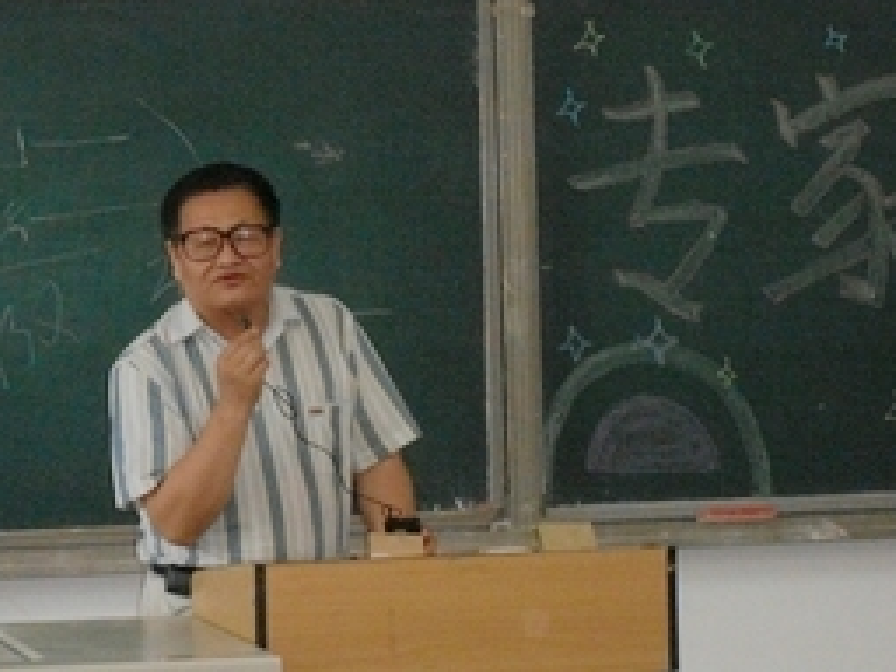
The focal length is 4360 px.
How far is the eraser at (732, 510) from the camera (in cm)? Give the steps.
Edge pixels: (695, 513), (778, 511)
Physical size ~ 15.5 cm
Size in the image = sqrt((778 - 695)**2 + (513 - 511)**2) = 83 px
Distance from the camera = focal length * physical size / size in the image = 4360 * 15.5 / 83 = 814.2 cm
